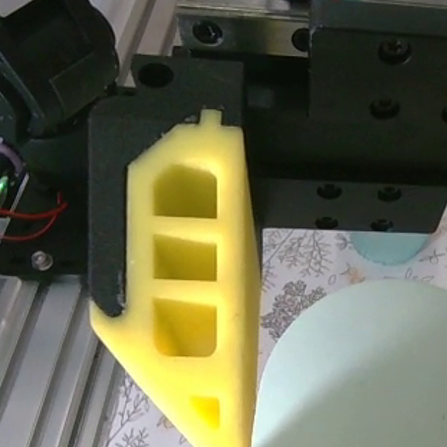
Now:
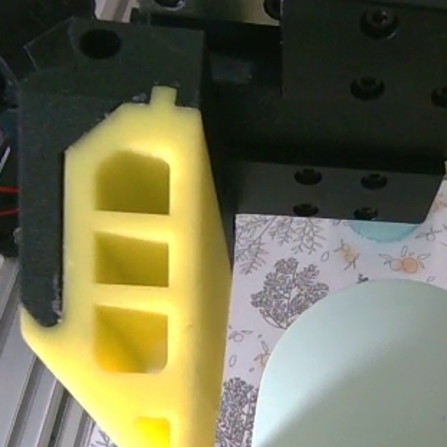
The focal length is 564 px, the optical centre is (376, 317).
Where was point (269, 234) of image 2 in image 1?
[278, 258]
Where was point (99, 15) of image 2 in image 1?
[117, 51]
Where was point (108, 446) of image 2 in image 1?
out of view
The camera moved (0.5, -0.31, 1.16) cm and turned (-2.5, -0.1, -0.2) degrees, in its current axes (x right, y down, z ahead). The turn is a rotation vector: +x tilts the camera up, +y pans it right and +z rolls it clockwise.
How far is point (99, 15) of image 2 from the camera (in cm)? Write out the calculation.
Match in image 1: (117, 51)
Lens distortion: too large to triangulate
Depth ≈ 50.2 cm
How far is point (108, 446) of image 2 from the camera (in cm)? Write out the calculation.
Match in image 1: out of view, so can't triangulate
Depth ≈ 33.1 cm
